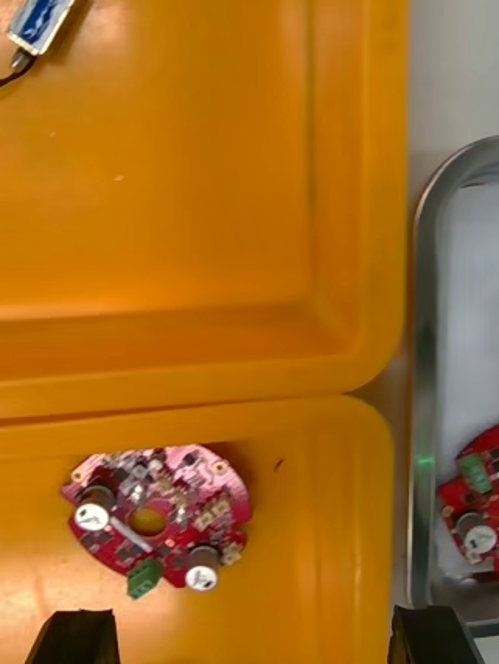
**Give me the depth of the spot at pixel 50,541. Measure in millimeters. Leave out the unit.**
313

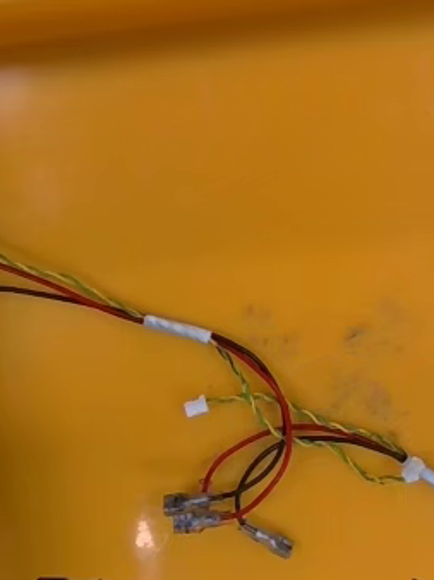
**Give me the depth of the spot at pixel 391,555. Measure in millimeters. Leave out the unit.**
262

